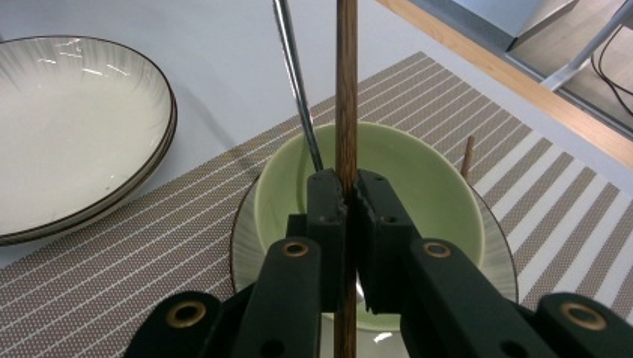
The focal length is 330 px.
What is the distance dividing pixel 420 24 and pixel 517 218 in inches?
11.70

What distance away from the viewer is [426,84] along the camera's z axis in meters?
0.352

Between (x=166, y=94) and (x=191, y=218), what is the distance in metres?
0.098

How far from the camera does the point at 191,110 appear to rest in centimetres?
29.1

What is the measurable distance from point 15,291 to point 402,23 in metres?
0.452

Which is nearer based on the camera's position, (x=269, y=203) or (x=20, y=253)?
(x=269, y=203)

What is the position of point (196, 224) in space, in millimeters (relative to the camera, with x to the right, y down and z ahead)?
(-86, 33, 233)

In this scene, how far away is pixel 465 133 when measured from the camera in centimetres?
31.8

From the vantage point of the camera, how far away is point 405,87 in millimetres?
344

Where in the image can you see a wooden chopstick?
(345, 89)

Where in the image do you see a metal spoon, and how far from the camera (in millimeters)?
[296,81], 191 millimeters

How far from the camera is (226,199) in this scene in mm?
247

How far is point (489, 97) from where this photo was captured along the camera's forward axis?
1.163ft

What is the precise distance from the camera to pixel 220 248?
0.225 m

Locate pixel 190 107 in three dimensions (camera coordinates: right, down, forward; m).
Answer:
(-0.114, -0.064, 0.293)

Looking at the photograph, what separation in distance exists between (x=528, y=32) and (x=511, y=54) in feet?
0.543

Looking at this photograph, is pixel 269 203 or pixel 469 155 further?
pixel 469 155

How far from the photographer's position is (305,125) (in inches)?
7.68

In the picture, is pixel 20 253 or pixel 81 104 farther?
pixel 81 104
